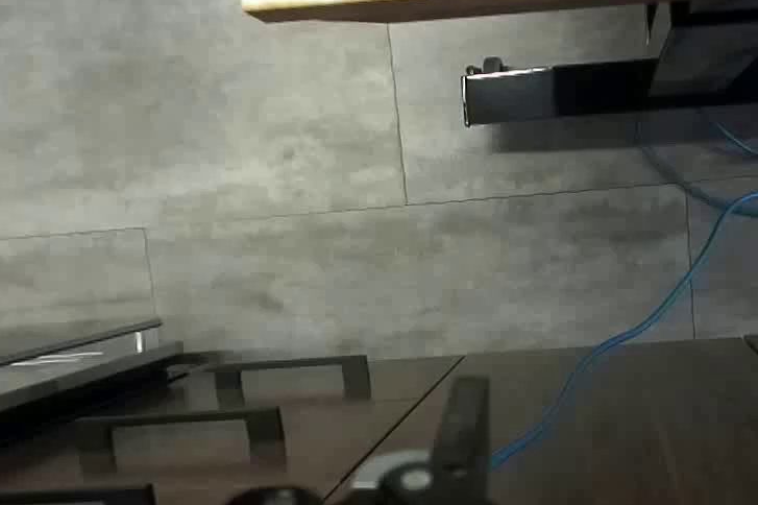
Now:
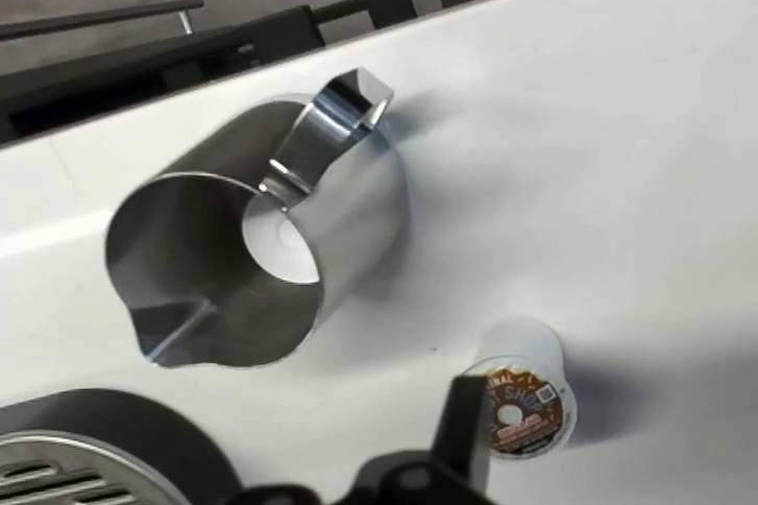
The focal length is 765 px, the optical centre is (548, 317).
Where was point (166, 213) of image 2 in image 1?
out of view
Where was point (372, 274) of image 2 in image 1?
out of view
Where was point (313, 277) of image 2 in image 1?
out of view
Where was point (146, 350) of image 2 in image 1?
out of view
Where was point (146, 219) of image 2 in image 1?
out of view
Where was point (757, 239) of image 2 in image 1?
out of view
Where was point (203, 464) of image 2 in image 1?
out of view
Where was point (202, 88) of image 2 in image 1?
out of view
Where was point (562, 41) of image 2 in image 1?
out of view
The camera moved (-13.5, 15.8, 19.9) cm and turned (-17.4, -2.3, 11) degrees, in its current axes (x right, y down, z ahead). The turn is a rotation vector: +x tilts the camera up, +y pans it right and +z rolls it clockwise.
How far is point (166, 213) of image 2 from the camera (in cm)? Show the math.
In image 1: out of view, so can't triangulate
Estimated depth ≈ 23.5 cm
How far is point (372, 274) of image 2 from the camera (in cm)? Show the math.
In image 1: out of view, so can't triangulate
Estimated depth ≈ 32.1 cm
